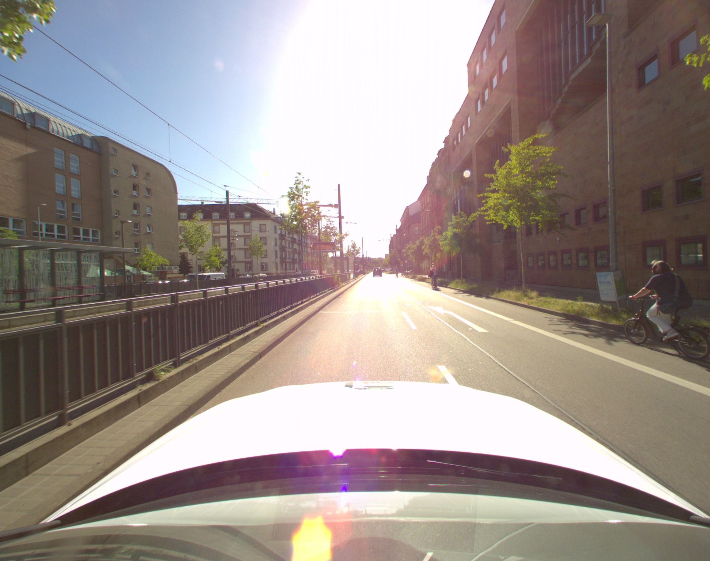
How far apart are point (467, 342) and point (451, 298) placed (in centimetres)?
918

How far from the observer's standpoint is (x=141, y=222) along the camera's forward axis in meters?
44.1

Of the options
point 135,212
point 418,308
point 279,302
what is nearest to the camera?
point 279,302

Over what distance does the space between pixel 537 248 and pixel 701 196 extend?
9.23 meters

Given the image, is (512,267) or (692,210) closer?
(692,210)

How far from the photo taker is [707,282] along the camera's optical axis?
844 cm

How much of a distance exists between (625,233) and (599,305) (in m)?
4.56

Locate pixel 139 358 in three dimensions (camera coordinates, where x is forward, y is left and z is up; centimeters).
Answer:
(343, 238, -85)

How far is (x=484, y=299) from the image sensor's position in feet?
46.5

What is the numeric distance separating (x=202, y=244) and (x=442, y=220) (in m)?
30.4

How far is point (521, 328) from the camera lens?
751 cm

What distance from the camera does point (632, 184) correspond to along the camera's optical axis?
35.2 ft

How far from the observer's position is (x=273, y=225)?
75753mm

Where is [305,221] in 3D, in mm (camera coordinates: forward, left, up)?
(13506, 2218, 2647)

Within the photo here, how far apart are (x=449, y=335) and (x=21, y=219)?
4269 cm

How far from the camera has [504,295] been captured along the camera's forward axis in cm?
1415

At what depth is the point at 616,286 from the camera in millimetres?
8528

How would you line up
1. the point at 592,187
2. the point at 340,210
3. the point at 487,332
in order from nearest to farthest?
the point at 487,332
the point at 592,187
the point at 340,210

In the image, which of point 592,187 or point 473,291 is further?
point 473,291

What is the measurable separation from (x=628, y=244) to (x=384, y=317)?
10.1 m

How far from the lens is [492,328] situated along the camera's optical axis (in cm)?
745

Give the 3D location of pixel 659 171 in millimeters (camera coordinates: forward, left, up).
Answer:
(9614, -10410, 3660)

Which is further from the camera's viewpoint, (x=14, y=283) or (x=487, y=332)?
(x=14, y=283)
